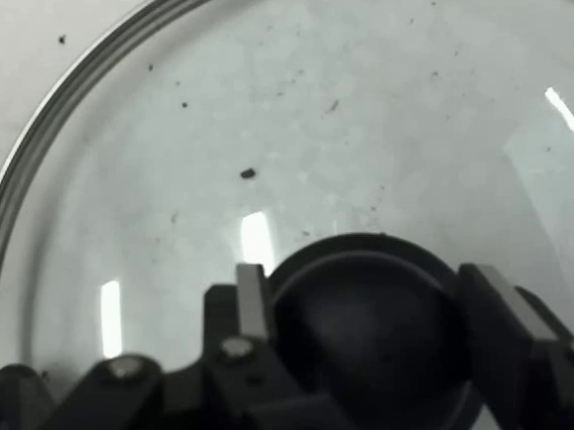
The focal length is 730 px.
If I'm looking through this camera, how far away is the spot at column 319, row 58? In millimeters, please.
241
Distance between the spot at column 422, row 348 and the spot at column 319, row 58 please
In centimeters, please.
11.0
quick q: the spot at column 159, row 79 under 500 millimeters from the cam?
Yes.
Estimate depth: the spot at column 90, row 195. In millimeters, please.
252
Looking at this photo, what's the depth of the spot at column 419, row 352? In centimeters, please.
17.1
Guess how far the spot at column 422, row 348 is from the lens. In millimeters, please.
171
